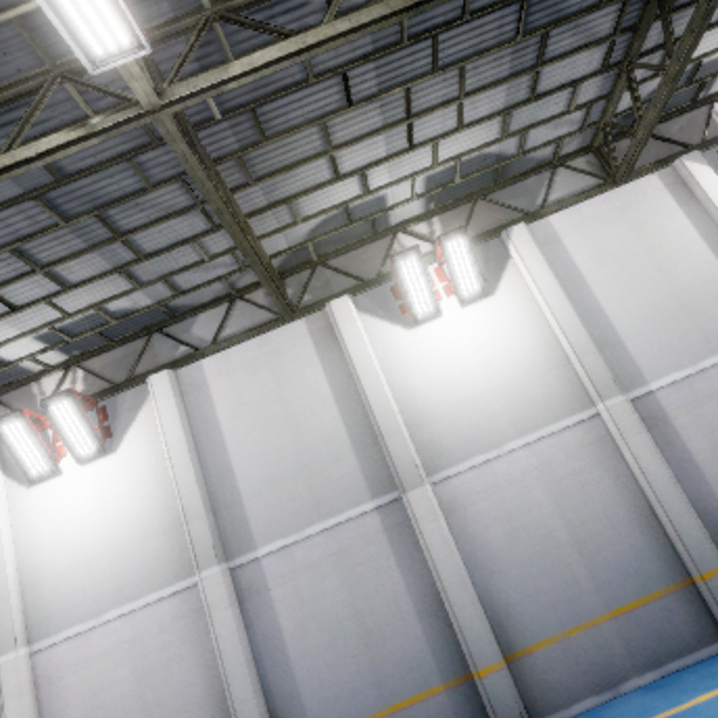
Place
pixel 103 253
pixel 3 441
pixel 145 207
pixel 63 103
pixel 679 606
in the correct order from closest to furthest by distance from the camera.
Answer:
pixel 63 103, pixel 145 207, pixel 103 253, pixel 679 606, pixel 3 441

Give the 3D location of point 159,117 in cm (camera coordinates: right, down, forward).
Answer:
(-220, -266, 691)

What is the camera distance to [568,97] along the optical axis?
1215 cm

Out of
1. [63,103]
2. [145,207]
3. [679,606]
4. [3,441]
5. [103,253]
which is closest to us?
[63,103]

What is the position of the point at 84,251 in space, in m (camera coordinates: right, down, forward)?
(-4.56, -1.82, 10.73)

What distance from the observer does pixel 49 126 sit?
792cm

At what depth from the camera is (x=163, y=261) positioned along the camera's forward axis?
478 inches

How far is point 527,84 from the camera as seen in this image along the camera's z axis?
11.2 meters

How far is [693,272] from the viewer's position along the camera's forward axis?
13.5 m

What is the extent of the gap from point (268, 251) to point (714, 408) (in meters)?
8.87

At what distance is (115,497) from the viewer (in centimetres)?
1360

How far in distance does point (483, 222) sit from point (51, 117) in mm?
9184

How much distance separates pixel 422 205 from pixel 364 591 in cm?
754

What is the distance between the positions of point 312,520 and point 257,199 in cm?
604

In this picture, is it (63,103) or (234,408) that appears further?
(234,408)

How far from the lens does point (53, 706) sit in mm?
12837

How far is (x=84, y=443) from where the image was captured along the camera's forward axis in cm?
1357

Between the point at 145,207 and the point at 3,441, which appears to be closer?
the point at 145,207

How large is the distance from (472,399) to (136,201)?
23.9ft

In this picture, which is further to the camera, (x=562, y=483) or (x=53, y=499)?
(x=53, y=499)

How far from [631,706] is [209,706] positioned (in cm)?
680

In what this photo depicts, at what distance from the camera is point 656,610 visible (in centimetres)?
1224

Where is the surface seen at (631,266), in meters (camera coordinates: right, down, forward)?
(5.49, -1.97, 13.65)
